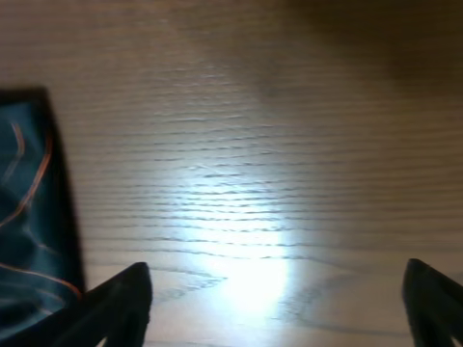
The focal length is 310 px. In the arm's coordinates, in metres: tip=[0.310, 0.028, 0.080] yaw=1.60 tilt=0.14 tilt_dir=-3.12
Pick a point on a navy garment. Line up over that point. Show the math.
Navy garment: at (25, 276)
Going straight down, the gripper lands at: (275, 185)
Error right in the picture ≈ -0.161 m
Error up in the picture ≈ -0.061 m
Picture right, in the arm's axes = (cos(yaw), sin(yaw)) = (cos(1.60), sin(1.60)) = (-0.029, 1.000)
Picture up, in the arm's axes = (-sin(yaw), cos(yaw)) = (-1.000, -0.029)
Move = error right × picture right + error up × picture up = -0.161 × (-0.029, 1.000) + (-0.061) × (-1.000, -0.029) = (0.066, -0.159) m
New position = tip + move = (0.310, 0.028) + (0.066, -0.159) = (0.376, -0.131) m
Distance to move = √(0.066² + (-0.159)²) = 0.172 m
Lined up to begin with (within 0.02 m)? 0.172 ≥ 0.02, so no
